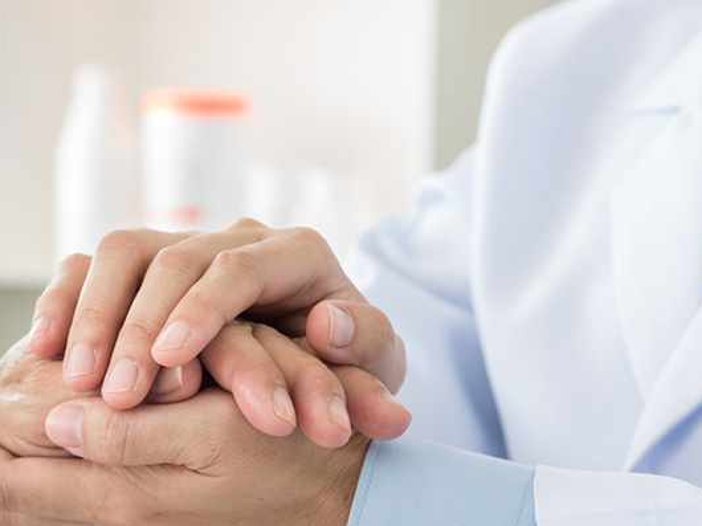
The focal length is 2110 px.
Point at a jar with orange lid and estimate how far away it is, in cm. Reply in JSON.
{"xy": [192, 157], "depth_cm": 172.8}
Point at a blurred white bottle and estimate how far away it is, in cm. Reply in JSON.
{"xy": [94, 163], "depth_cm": 175.2}
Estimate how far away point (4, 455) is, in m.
0.865
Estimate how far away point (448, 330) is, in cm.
104.9
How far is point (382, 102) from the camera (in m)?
1.792
